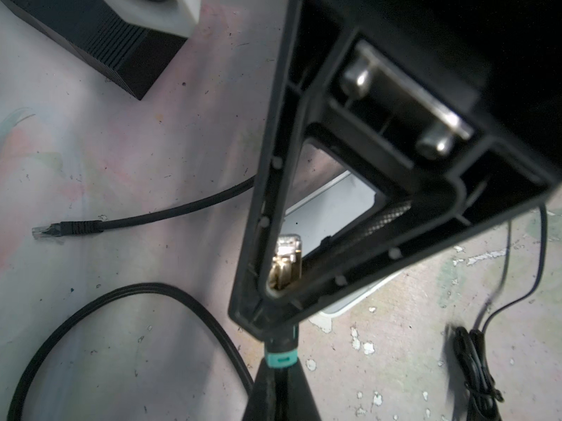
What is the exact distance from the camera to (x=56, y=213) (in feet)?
0.59

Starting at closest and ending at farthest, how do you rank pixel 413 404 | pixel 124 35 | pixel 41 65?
pixel 413 404 → pixel 124 35 → pixel 41 65

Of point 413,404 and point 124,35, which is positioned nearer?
point 413,404

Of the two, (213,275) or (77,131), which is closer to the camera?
(213,275)

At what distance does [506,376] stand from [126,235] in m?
0.28

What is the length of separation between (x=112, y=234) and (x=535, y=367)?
12.35 inches

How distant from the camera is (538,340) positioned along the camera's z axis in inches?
6.29

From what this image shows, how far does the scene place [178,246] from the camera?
6.83 inches

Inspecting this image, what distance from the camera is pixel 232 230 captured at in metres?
0.18

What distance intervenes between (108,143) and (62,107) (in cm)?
5.1

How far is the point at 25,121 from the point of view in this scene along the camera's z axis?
19.5 cm

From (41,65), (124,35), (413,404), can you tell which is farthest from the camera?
(41,65)

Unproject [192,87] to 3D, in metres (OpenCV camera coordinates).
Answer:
(-0.073, -0.093, 0.201)

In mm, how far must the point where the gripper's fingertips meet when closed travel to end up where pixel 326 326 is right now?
81

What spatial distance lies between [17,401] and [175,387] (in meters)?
0.11

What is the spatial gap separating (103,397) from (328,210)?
19.5cm

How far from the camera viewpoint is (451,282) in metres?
0.17

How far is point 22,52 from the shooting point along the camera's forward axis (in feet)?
0.68

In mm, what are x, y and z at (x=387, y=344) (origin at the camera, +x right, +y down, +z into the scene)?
(74, 88, 159)

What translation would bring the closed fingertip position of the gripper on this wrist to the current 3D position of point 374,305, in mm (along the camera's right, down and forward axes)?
(69, 6, 75)

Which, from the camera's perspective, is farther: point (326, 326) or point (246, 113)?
point (246, 113)

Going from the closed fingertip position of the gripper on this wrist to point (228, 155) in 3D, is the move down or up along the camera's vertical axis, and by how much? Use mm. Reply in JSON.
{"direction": "up", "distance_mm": 97}

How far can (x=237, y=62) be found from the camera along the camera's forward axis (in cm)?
20.5

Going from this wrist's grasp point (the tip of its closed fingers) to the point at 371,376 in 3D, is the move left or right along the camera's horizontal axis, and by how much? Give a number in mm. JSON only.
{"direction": "right", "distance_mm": 64}

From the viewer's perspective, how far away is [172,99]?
0.20 m

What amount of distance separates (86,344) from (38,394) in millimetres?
44

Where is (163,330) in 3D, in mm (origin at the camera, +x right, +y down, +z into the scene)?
(-84, 80, 161)
